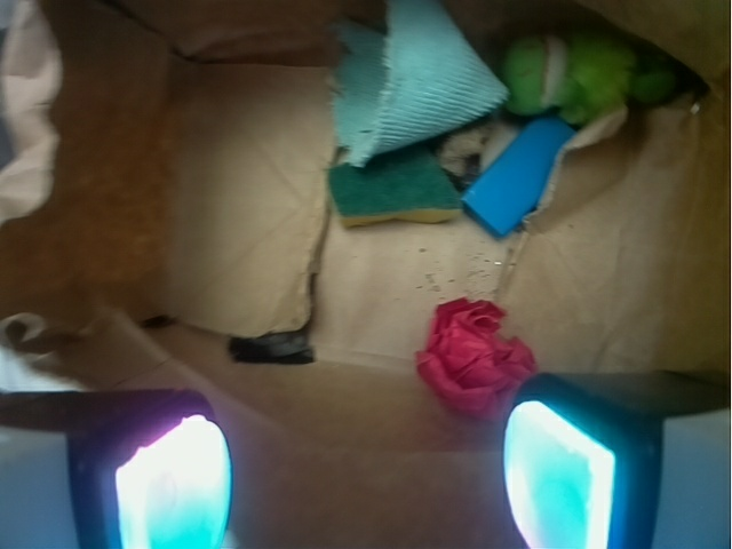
Query: Estimate the distance between the camera and the spot at 614,248.
a) 12 in
b) 7 in
c) 20 in
Result: b
Query: Guess how far the spot at 271,181 is from the lens.
a) 9 in
b) 14 in
c) 5 in
d) 21 in
Result: a
Query: How far back from the lens is the spot at 153,162?
a) 5 in
b) 15 in
c) 8 in
Result: c
Query: For this image, determine the depth of the spot at 347,214.
a) 7 in
b) 14 in
Result: a
Query: From the camera's point of view, which is nearer: the spot at 285,133 or the spot at 416,130?
a) the spot at 416,130
b) the spot at 285,133
Result: a
Query: How far off is the spot at 285,133 from the spot at 614,248?
a) 2 in
b) 7 in
c) 15 in
d) 4 in
Result: b
